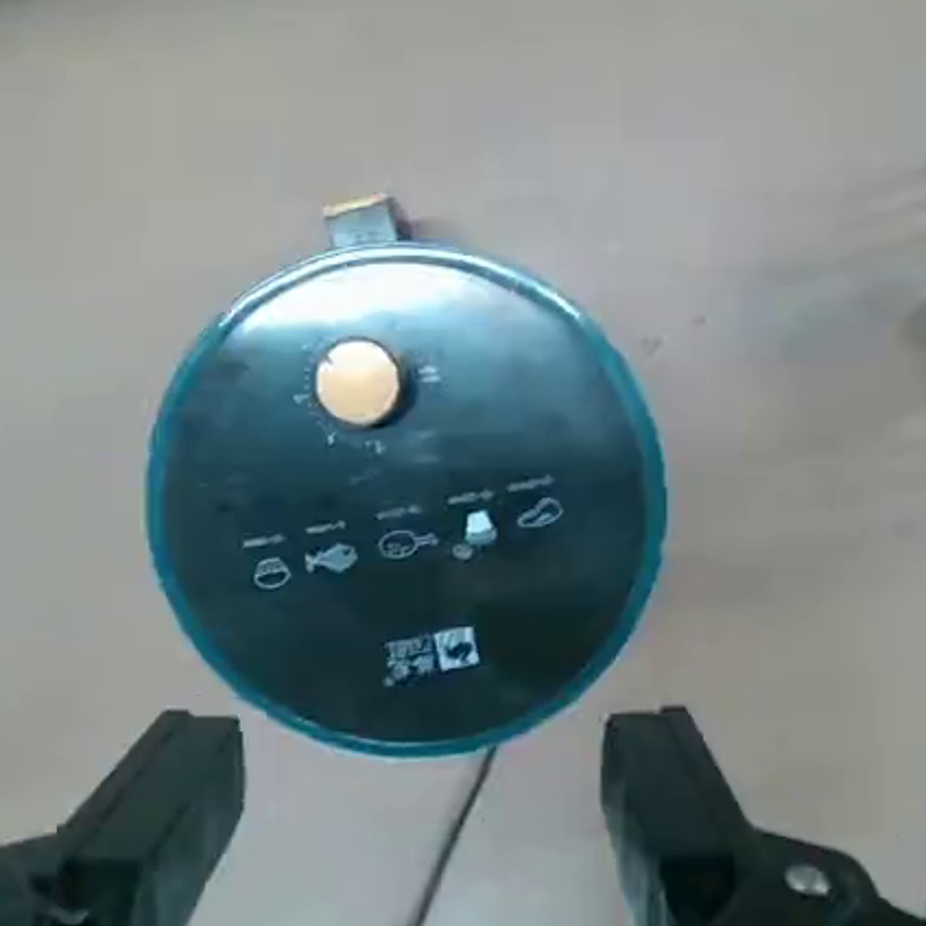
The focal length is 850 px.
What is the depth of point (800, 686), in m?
0.60
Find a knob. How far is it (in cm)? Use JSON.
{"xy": [357, 374], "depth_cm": 31.1}
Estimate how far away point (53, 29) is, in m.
0.58
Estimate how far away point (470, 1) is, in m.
0.56
